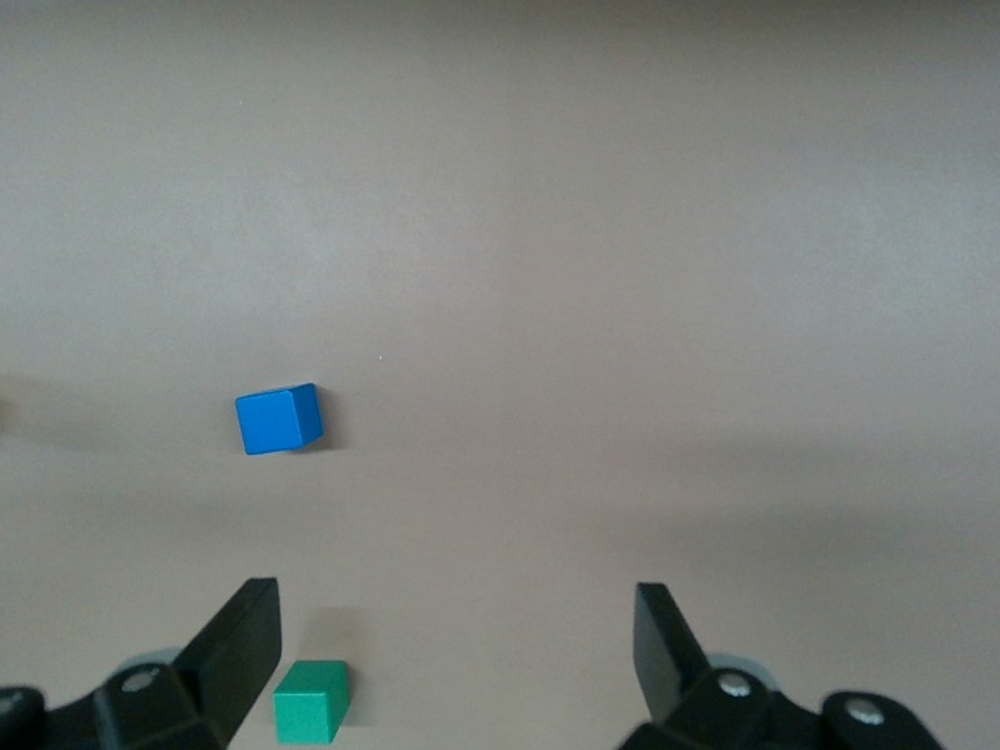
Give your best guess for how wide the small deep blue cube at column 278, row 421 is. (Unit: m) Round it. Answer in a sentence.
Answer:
The small deep blue cube at column 278, row 421 is roughly 0.06 m across.
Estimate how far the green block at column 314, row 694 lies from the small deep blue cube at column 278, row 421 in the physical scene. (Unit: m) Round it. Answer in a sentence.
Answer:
In the real scene, the small deep blue cube at column 278, row 421 and the green block at column 314, row 694 are separated by 0.24 m, point to point.
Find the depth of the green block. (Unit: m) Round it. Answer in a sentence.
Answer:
The green block has a depth from the camera of 0.52 m.
